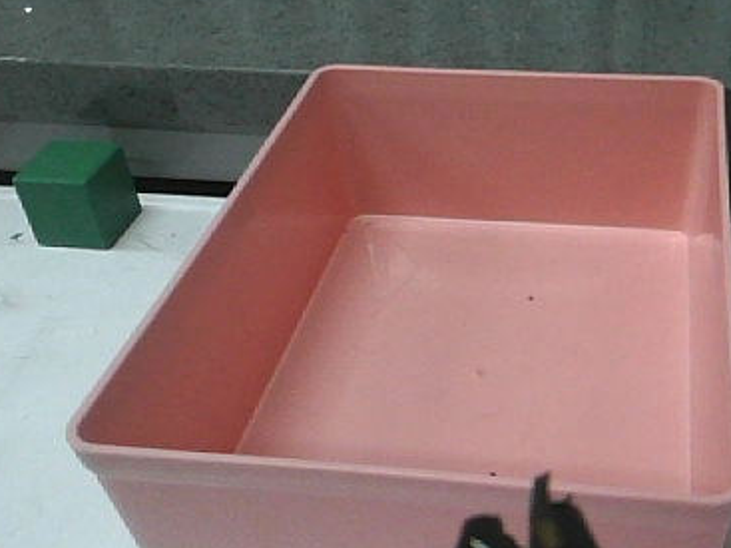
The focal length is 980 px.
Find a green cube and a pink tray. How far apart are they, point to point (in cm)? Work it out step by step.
Green cube: at (78, 192), depth ≈ 59.4 cm
Pink tray: at (459, 291), depth ≈ 57.2 cm
Offset in the image plane ≈ 23.7 cm
Depth offset = 59.4 − 57.2 = 2.2 cm
Straight-line distance = √(offset in the image plane² + depth offset²) = √(23.7² + 2.2²) = 23.8 cm
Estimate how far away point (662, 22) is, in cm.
63.8
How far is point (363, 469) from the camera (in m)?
0.334
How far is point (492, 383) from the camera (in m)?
0.510
